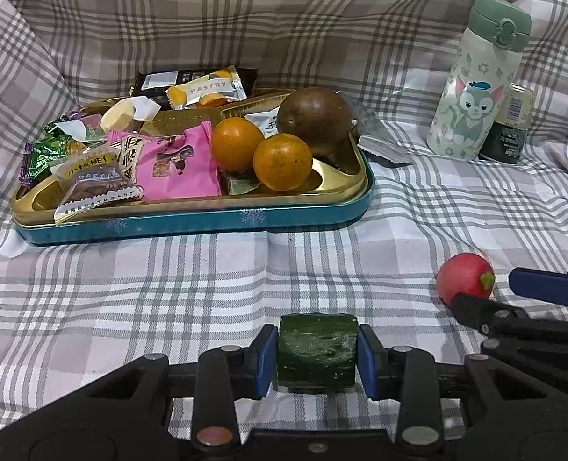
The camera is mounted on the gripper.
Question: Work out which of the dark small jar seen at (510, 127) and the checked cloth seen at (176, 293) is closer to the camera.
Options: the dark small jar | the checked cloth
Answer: the checked cloth

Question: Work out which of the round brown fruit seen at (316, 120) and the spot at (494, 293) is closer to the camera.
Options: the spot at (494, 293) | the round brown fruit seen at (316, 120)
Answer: the spot at (494, 293)

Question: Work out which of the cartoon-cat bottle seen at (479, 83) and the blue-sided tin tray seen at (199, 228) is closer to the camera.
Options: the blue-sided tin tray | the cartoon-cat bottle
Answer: the blue-sided tin tray

